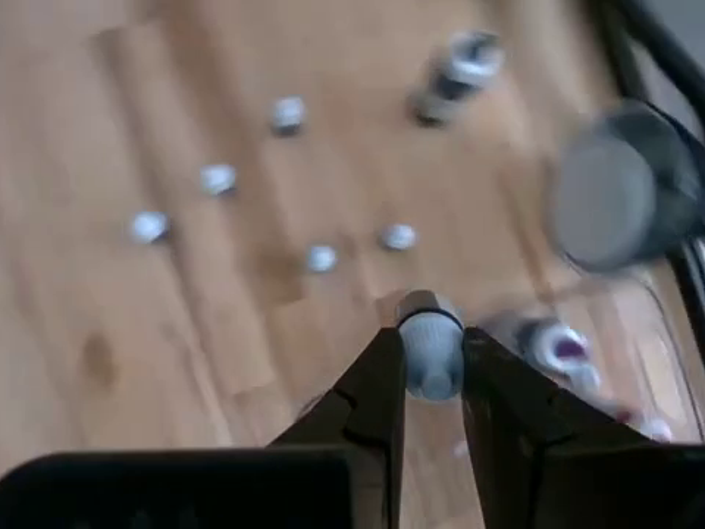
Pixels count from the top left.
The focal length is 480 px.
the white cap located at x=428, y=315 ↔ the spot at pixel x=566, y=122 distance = 38 centimetres
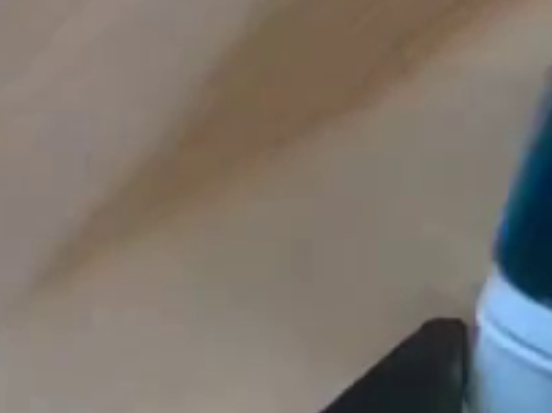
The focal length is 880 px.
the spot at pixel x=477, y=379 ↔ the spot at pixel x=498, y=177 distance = 2 centimetres
